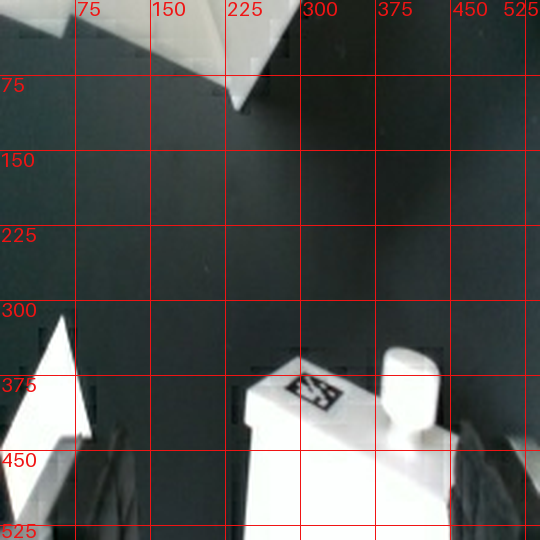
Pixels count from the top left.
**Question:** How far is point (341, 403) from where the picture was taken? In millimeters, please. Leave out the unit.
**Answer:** 152

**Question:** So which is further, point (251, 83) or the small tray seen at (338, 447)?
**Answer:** point (251, 83)

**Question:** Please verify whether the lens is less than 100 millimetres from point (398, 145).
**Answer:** nope

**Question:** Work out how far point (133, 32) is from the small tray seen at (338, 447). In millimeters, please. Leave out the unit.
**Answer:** 115

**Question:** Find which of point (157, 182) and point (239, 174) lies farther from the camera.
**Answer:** point (157, 182)

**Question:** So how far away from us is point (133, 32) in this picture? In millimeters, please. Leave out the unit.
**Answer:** 146

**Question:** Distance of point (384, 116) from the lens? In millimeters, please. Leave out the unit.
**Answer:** 160

